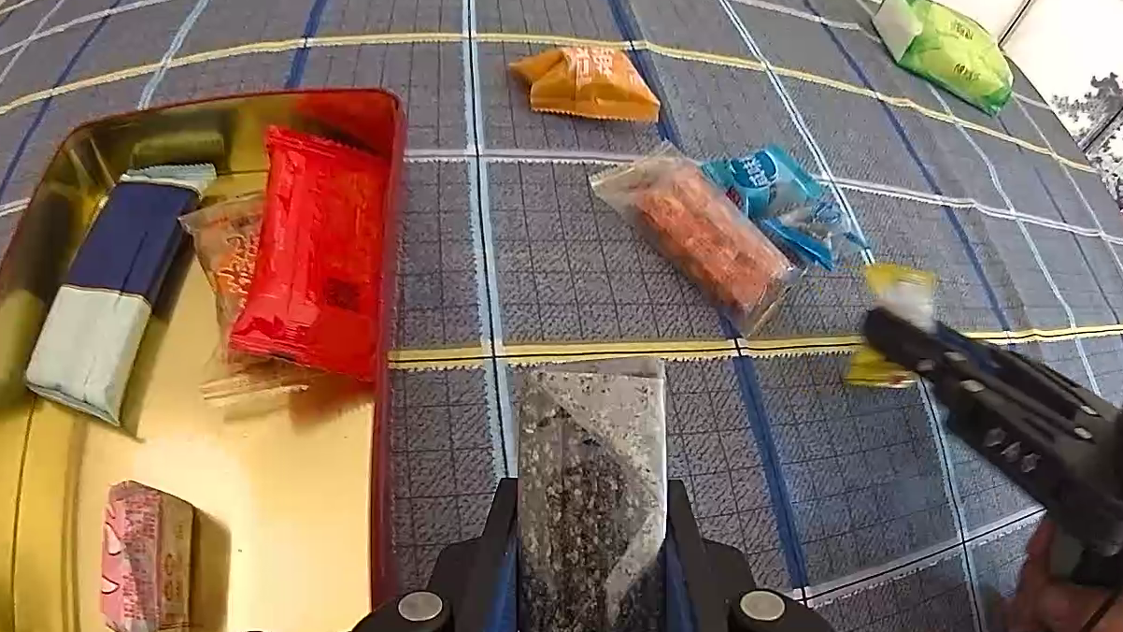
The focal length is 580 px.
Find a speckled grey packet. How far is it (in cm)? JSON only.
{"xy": [589, 422], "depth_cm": 10.2}
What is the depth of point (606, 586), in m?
0.096
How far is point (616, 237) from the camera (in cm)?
26.0
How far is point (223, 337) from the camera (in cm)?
18.6
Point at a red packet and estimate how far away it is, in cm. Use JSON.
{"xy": [319, 269], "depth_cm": 19.0}
